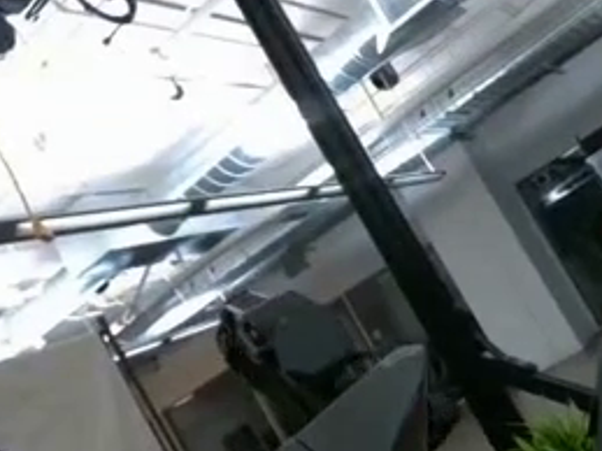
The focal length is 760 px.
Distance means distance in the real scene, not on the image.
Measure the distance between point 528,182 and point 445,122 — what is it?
2.482 ft

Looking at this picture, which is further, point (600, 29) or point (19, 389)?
point (600, 29)

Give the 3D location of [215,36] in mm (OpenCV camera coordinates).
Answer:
(-413, -958, 3933)

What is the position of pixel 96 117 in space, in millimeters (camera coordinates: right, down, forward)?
(-1017, -550, 4060)

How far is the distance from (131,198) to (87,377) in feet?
7.104

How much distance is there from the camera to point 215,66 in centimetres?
416.5

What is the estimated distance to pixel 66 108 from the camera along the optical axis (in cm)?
388.7

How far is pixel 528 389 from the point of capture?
762mm

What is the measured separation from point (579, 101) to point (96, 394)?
150.38 inches

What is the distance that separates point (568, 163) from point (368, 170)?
182.82 inches

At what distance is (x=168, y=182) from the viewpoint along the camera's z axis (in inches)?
195.39

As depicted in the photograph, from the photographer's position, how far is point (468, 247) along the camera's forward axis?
5402mm

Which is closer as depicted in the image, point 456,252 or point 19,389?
point 19,389

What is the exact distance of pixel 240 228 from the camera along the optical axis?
18.199ft

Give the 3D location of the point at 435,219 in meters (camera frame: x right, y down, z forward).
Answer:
(1.023, -0.043, 5.531)

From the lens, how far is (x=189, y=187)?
199.14 inches

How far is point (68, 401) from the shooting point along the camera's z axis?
266.4cm

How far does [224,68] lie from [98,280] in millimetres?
1824

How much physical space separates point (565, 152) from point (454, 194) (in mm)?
875

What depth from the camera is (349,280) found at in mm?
5435
